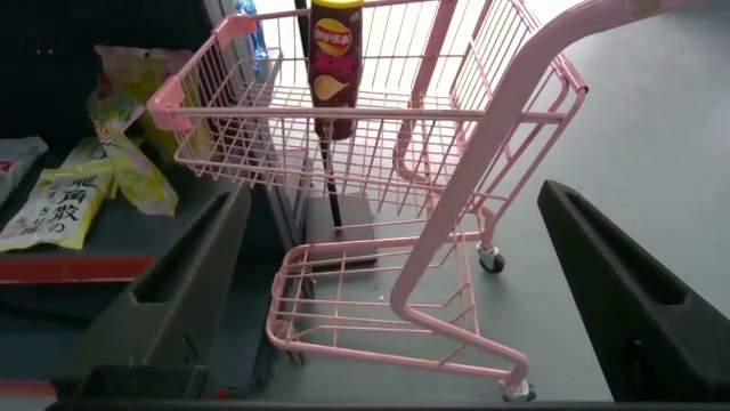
Q1. Along the optical axis, what's the offset from the spot at (407,109) to the spot at (311,351)? Give it in m.
A1. 0.480 metres

Q2. Compute the depth of the spot at (623,62) in camera coordinates. Give it in m.
A2. 1.961 metres

Q3. depth from camera for the spot at (288,222)
Give it in m.
A3. 1.040 metres

Q4. please estimate depth for the spot at (335,324)
Give it in m.
A4. 1.038 metres

Q5. Could you estimate how far the spot at (710,192) is from the camera? Give it in m.
A5. 1.338 metres

Q6. depth from camera for the spot at (502,381)
Give it in m.
A6. 0.858 metres

Q7. What's the 3D distance the spot at (311,351) to the spot at (407,109)? Give it in m.
A7. 0.658 metres

